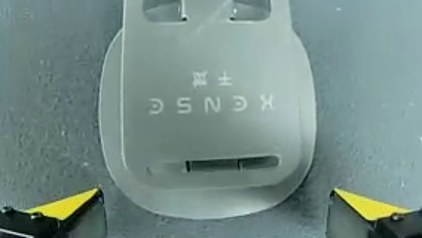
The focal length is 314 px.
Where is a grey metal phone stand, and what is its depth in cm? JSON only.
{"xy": [202, 107], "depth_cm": 10.0}
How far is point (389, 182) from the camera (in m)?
0.124
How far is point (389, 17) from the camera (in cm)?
13.5
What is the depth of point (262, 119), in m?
0.100
